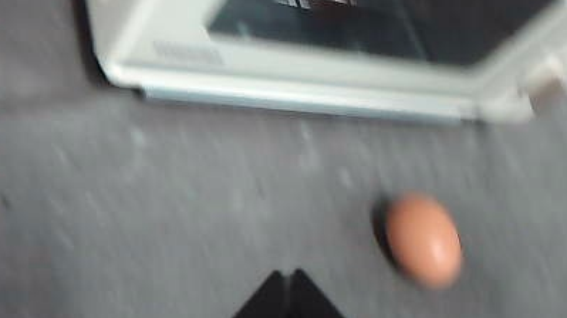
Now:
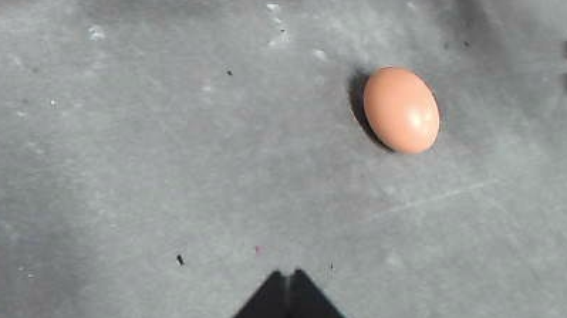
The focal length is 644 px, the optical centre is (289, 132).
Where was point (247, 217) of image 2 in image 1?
out of view
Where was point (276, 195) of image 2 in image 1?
hidden
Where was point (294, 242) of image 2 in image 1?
out of view
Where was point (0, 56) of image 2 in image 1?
[48, 150]
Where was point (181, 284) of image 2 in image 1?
out of view
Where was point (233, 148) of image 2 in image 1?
[256, 262]
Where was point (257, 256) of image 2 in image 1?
out of view
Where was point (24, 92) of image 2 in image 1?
[64, 187]
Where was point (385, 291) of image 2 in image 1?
out of view
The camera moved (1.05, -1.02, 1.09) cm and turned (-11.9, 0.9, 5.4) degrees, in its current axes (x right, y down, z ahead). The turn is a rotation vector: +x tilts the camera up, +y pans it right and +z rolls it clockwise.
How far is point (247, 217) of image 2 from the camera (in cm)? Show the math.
Same point in image 1: out of view, so can't triangulate
Depth by eye: about 35.2 cm
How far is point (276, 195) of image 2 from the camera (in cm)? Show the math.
Same point in image 1: hidden, so can't triangulate
Depth by eye: about 36.7 cm
